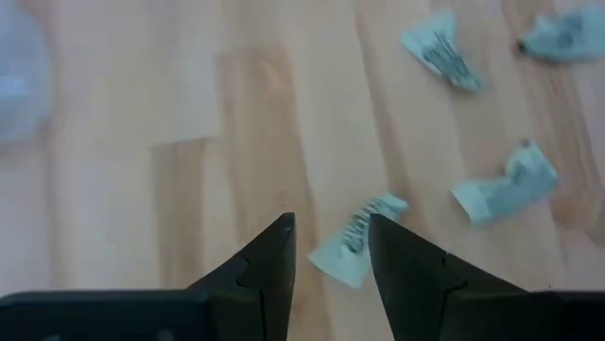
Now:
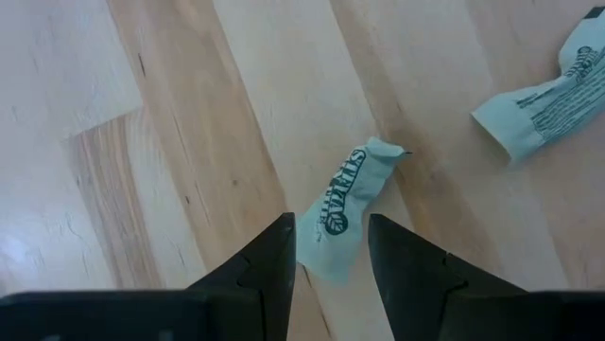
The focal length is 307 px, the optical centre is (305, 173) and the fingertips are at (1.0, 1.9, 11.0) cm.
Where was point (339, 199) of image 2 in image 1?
[360, 229]
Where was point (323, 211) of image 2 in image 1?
[347, 236]
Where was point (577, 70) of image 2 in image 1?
[514, 176]
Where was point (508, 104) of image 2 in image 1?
[473, 188]
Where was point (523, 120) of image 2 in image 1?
[481, 199]
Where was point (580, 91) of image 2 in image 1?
[516, 189]
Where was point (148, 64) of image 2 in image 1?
[233, 104]
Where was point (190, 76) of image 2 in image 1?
[264, 122]
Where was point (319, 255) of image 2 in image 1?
[341, 268]
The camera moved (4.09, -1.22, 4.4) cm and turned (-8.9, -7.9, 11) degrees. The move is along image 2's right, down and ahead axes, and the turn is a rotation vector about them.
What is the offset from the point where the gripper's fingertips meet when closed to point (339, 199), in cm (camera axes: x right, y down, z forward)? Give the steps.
In image 1: (360, 229)
Lens distortion: small
Corrected for the turn = (360, 229) rotated by (8.9, 7.9, -11) degrees = (409, 166)
Parallax in x = 409 - 339 = 70 px
Pixels from centre = 409 - 305 = 104 px
Depth = (focal length × move right - pixels from centre × move ahead) / parallax = (307 × 4.09 - 104 × 4.4) / 70 = (1255.63 - 457.6) / 70 = 798.03 / 70 = 11.4 cm
Right of the camera = (x - centre x) × depth / focal length = (339 - 305) × 11.4 / 307 = 1.3 cm
Down from the camera = (y - centre y) × depth / focal length = (199 - 173) × 11.4 / 307 = 1.0 cm
Offset = (right, down, depth) - fingertips = (1.3, 1.0, 11.4) - (1.0, 1.9, 11.0) = (0.3, -0.9, 0.4) cm
Between the fingers? maybe
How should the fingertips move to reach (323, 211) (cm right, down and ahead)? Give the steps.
In image 1: (347, 236)
Lens distortion: small
Corrected for the turn = (347, 236) rotated by (8.9, 7.9, -11) degrees = (397, 176)
Parallax in x = 397 - 323 = 74 px
Pixels from centre = 397 - 305 = 92 px
Depth = (focal length × move right - pixels from centre × move ahead) / parallax = (307 × 4.09 - 92 × 4.4) / 74 = (1255.63 - 404.8) / 74 = 850.83 / 74 = 11.5 cm
Right of the camera = (x - centre x) × depth / focal length = (323 - 305) × 11.5 / 307 = 0.7 cm
Down from the camera = (y - centre y) × depth / focal length = (211 - 173) × 11.5 / 307 = 1.4 cm
Offset = (right, down, depth) - fingertips = (0.7, 1.4, 11.5) - (1.0, 1.9, 11.0) = (-0.3, -0.5, 0.5) cm
Between the fingers? maybe
